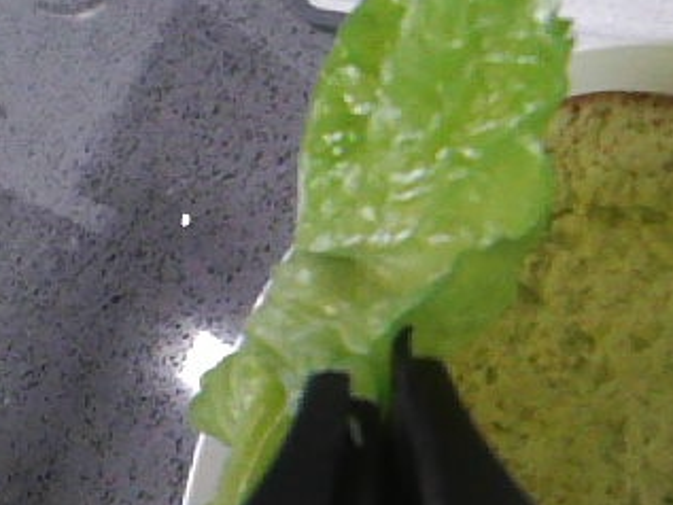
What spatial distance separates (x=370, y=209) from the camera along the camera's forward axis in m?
0.134

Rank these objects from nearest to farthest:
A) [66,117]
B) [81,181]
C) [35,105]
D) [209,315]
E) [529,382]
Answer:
[529,382] < [209,315] < [81,181] < [66,117] < [35,105]

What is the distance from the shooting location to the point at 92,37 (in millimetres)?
476

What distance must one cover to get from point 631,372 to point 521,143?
0.075 m

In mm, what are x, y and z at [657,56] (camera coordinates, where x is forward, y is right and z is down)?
(212, 66, -40)

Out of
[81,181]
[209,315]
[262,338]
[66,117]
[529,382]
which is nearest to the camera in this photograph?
[262,338]

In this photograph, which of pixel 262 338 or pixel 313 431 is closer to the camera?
pixel 313 431

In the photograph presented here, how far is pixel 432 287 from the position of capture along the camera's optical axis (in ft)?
0.405

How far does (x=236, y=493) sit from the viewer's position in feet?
0.440

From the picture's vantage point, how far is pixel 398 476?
0.099 meters

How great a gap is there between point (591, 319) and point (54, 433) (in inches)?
8.58

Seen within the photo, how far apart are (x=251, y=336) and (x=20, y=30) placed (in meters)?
0.454

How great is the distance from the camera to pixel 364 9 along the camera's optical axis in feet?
0.494

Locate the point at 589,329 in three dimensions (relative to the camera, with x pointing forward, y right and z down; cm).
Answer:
(19.6, 4.7, 1.4)

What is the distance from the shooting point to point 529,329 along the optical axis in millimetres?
206

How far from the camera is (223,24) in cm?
39.4

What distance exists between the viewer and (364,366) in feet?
0.404

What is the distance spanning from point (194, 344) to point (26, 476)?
0.083 metres

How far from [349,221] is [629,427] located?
7.6 cm

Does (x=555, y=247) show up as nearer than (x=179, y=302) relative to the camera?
Yes

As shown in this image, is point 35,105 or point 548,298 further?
point 35,105

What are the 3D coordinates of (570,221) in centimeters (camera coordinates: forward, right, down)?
(20.9, 4.7, -0.6)

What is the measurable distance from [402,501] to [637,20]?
0.175 meters
